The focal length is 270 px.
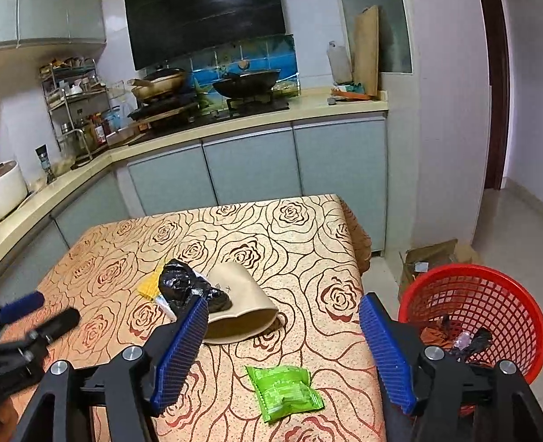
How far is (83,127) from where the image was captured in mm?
1076

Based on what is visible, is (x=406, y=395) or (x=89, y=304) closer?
(x=406, y=395)

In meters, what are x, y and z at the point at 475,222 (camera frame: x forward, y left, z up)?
(0.899, -0.831, 0.004)

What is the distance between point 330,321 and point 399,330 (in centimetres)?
21.2

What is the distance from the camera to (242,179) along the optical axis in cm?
110.8

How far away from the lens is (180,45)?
3.894ft

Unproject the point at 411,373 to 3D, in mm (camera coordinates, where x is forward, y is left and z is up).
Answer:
(63, -40, -44)

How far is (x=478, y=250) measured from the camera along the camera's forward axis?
1187mm

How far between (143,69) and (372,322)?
1.721m

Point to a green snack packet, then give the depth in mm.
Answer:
[284, 390], 200 mm

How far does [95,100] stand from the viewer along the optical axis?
4.169ft

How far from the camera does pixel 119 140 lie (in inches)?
49.15

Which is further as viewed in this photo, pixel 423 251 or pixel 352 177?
pixel 352 177

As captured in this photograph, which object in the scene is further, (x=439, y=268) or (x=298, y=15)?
(x=298, y=15)

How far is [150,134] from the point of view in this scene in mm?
1189

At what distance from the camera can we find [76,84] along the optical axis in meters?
1.055

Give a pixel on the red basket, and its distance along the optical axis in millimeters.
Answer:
(478, 299), 305 millimeters

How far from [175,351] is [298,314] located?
243 millimetres

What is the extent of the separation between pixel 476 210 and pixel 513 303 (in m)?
0.804
